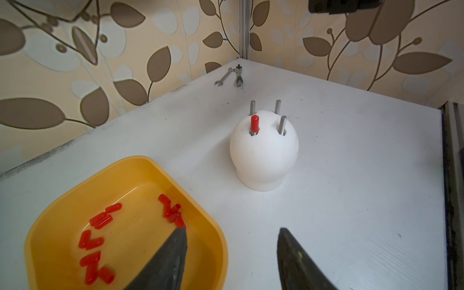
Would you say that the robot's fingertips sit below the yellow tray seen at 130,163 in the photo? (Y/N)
Y.
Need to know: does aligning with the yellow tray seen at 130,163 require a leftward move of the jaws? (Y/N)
Y
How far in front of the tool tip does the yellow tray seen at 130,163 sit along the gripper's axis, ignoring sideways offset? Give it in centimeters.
Roughly 17.6 centimeters ahead of the tips.
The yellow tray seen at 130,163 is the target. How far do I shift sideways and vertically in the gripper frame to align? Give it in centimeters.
Move 17.6 centimeters left and 6.7 centimeters down.
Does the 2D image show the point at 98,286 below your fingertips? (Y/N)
Y.
